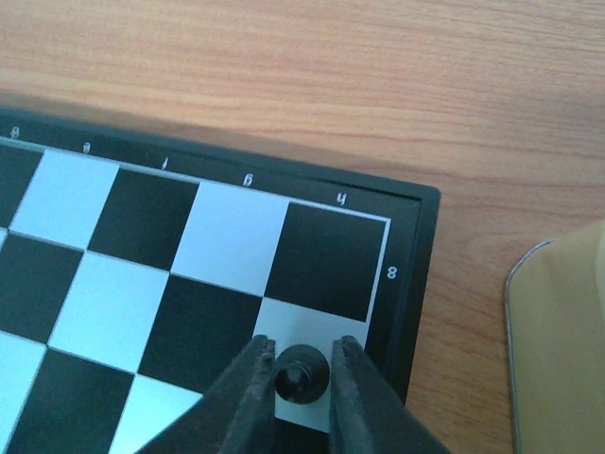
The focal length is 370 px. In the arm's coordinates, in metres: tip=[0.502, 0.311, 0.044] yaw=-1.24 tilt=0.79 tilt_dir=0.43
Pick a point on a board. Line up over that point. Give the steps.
Board: at (154, 251)
Spot straight below the gripper: (310, 350)
Error right in the image: about -0.052 m
Error up in the image: about 0.031 m
Image right, in the arm's axes = (cos(yaw), sin(yaw)) = (cos(-1.24), sin(-1.24)) = (0.325, -0.946)
Image up, in the arm's axes = (-sin(yaw), cos(yaw)) = (0.946, 0.325)
Move = error right * image right + error up * image up = -0.052 * (0.325, -0.946) + 0.031 * (0.946, 0.325) = (0.012, 0.059) m
Target = tip + move = (0.502, 0.311) + (0.012, 0.059) = (0.514, 0.370) m
Distance to move = sqrt(0.012^2 + 0.059^2) = 0.060 m
Lined up already (within 0.02 m)? 0.060 >= 0.02, so no
